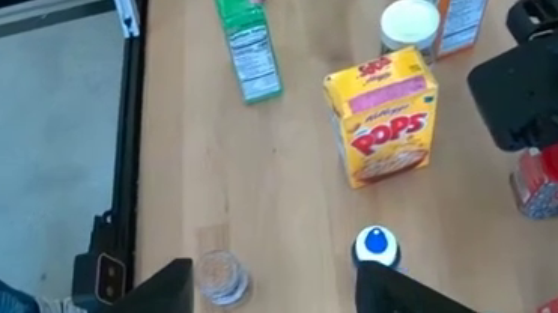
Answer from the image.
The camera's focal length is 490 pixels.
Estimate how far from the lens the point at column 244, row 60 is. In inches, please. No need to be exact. Roughly 18 in from the viewpoint.
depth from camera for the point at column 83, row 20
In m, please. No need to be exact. I'd estimate 1.89 m.
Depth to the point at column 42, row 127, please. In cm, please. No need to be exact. Looks like 167 cm.
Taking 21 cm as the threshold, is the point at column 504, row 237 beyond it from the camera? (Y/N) Y
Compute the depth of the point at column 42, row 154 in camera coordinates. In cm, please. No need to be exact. Depth: 161 cm.
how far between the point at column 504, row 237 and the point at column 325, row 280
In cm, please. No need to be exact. They're about 15 cm apart.
